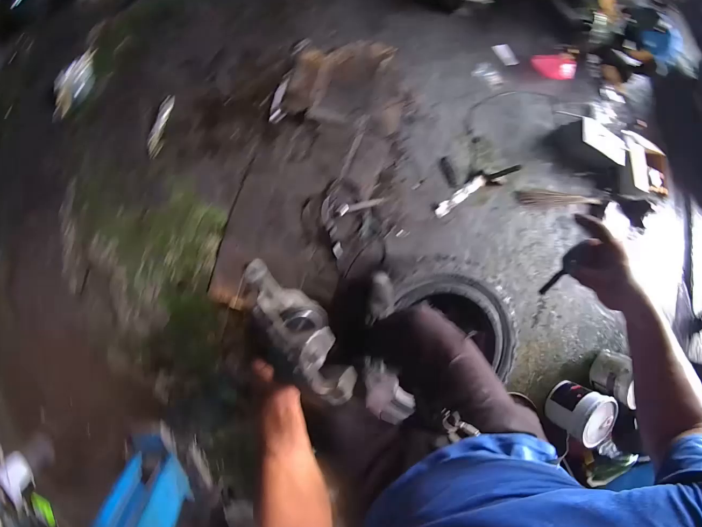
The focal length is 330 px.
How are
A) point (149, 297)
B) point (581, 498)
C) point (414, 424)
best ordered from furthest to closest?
1. point (149, 297)
2. point (414, 424)
3. point (581, 498)

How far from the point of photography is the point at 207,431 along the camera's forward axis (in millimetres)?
1360

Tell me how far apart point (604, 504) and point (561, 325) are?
1.77 m

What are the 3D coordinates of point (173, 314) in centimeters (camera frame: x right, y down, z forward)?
(-81.0, 20.7, 132.7)

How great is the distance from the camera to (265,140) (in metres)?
1.33

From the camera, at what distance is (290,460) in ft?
1.16

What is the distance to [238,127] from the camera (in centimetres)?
130.2

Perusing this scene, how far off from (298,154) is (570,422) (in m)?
1.98

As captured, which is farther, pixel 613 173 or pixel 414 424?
pixel 613 173

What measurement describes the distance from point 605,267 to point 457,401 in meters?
0.32

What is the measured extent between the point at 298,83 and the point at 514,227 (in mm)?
1242

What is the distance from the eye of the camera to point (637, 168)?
4.682 feet

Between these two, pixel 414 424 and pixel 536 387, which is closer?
pixel 414 424

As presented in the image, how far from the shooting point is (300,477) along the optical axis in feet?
1.12

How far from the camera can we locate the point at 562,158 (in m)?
1.48

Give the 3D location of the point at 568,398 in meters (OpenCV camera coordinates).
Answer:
(1.246, 0.782, 1.504)

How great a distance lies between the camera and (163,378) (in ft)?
4.28

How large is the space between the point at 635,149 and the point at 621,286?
1934 millimetres

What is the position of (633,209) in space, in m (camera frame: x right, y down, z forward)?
(1.904, -0.429, 1.634)

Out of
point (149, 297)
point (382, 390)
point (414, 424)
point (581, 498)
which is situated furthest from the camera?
point (149, 297)

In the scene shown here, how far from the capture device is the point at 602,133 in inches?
52.34

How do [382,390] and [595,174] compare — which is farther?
[595,174]

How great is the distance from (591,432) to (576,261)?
5.396 feet
